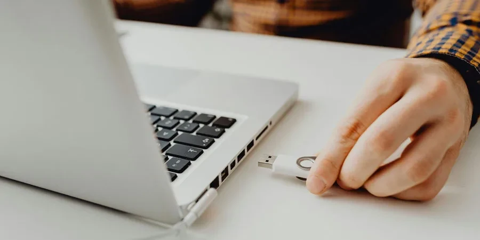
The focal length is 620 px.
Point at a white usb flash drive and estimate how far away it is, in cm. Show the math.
Pixel: (307, 162)
Edges: (258, 166), (402, 152)
Span in pixels = √((402 - 258)² + (166 - 152)²) = 145 px
True span ≈ 5.7 cm
Depth = focal length · true span / span in pixels = 620 · 5.7 / 145 = 24.4 cm
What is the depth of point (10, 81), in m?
0.20
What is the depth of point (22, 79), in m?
0.20
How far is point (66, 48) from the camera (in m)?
0.18
